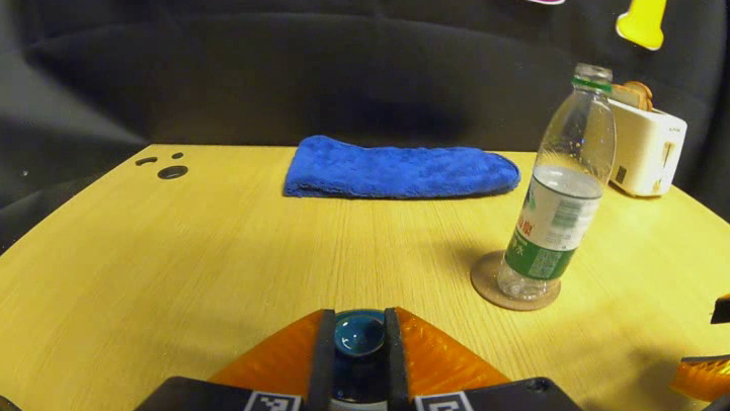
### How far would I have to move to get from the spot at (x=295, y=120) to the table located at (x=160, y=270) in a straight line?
approx. 36.4 centimeters

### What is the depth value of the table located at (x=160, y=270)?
approx. 28.5 centimeters

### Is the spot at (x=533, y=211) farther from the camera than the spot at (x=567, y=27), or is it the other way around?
the spot at (x=567, y=27)

